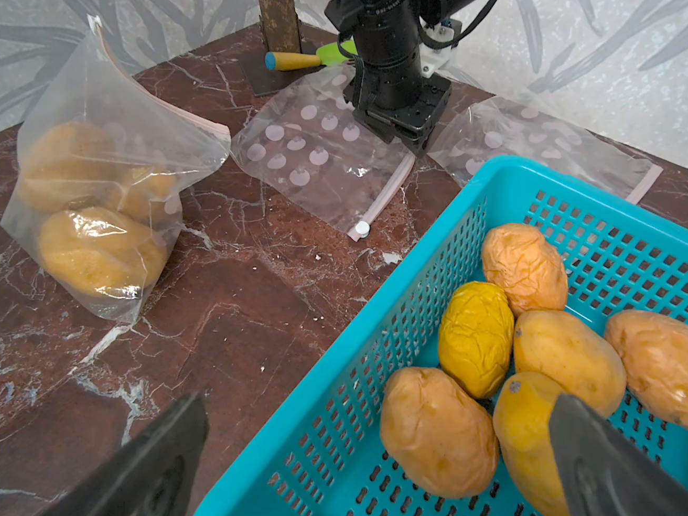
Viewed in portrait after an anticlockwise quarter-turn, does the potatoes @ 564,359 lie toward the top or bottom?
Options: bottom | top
top
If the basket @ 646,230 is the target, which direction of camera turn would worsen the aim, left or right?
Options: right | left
left
